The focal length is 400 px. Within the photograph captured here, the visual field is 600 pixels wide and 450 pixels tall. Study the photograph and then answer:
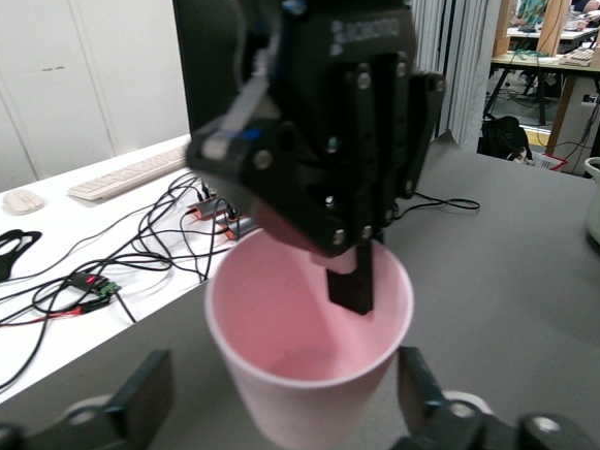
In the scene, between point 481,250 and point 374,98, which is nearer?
point 374,98

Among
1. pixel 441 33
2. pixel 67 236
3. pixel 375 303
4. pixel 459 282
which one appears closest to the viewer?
pixel 375 303

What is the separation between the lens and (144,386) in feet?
0.418

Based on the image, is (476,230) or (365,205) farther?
(476,230)

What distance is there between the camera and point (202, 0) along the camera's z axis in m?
0.656

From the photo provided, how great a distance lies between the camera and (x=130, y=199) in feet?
3.129

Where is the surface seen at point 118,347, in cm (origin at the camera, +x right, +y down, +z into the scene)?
(-24.8, 16.7, 55.2)

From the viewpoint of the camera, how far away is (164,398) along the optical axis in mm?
145

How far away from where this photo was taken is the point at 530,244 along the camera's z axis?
2.308 feet

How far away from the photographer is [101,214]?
899mm

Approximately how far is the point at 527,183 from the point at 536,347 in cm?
52.7

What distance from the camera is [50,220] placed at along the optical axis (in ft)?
2.911

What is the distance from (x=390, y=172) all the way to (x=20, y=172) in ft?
7.431

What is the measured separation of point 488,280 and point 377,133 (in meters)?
0.558

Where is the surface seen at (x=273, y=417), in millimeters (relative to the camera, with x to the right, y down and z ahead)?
(-11, 77, 161)

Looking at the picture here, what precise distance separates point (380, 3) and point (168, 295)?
1.957 feet

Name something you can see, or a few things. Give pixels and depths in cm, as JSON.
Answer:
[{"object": "cup", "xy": [309, 359], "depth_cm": 22.8}]

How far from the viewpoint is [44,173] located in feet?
6.659
